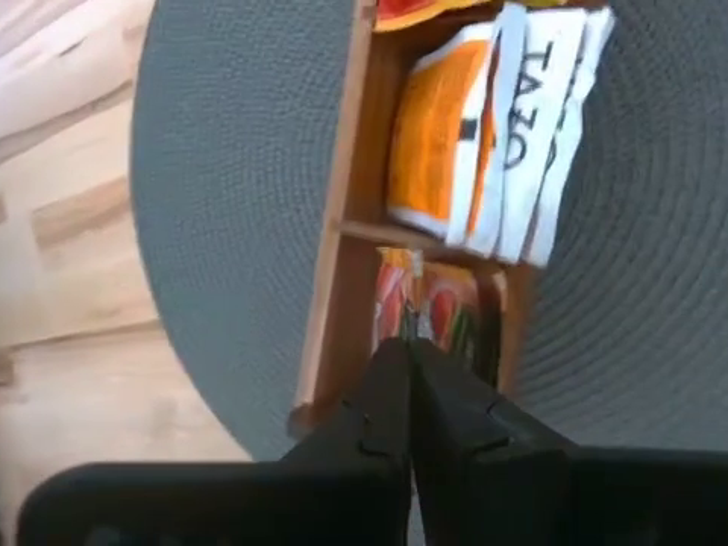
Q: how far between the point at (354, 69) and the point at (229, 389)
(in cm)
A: approximately 19.1 cm
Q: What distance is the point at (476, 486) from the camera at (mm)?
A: approximately 60 mm
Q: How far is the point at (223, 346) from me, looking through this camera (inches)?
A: approximately 11.2 in
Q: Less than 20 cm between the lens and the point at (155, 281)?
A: no
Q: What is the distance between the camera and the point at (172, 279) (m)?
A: approximately 0.296 m
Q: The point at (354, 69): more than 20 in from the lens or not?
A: no
